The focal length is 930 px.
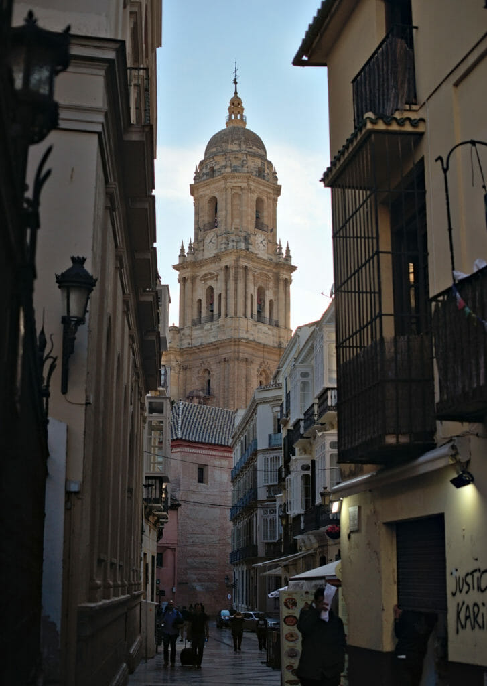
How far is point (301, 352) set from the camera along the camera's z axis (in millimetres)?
38625

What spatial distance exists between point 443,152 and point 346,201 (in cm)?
248

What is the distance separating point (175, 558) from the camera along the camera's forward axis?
66.2 meters

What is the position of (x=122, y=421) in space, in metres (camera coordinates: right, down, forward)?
(-2.08, 1.35, 15.99)

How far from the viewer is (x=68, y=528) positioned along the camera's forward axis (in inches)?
348

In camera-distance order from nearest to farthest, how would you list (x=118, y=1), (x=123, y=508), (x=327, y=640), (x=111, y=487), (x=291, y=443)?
(x=327, y=640) < (x=118, y=1) < (x=111, y=487) < (x=123, y=508) < (x=291, y=443)

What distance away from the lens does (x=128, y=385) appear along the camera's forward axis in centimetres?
1789

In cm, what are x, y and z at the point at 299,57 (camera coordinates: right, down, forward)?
(93, -478, 1556)

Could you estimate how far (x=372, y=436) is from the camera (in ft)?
35.6

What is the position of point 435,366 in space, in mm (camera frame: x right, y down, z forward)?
(2177, 269, 10523)

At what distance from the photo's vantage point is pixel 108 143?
1063cm

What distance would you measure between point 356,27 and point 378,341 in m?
5.46

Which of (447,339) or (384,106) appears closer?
(447,339)

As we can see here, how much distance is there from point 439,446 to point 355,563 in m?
3.59

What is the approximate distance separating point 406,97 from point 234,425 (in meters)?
62.7

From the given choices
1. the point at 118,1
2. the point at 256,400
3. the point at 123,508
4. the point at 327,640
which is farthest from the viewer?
the point at 256,400

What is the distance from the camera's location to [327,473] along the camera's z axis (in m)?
32.6

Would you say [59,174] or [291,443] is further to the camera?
[291,443]

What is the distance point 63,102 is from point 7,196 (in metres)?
6.73

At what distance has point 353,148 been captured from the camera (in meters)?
11.8

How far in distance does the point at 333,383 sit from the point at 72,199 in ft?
73.3

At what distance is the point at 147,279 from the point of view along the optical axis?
17.6 m

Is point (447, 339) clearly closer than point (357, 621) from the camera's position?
Yes
